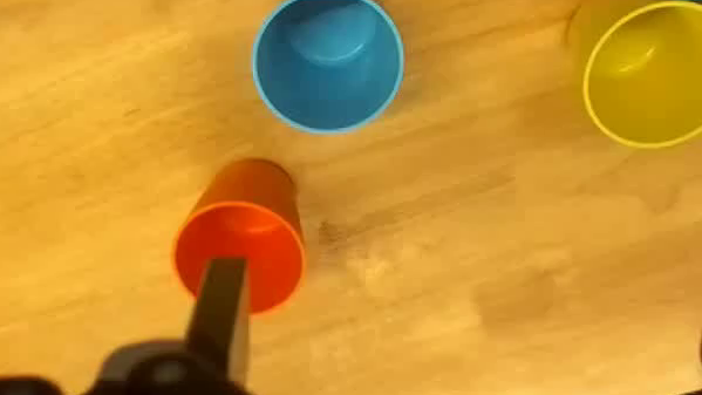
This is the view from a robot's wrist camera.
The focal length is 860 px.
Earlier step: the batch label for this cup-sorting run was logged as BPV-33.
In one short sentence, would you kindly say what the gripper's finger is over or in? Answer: The gripper's finger is over the opening of the orange-red cup.
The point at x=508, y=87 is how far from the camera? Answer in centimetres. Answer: Roughly 53.3 centimeters.
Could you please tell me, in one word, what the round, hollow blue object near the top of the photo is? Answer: Cup
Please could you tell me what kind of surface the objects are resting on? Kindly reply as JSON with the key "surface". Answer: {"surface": "light wood"}
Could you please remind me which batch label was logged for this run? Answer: Batch label BPV-33
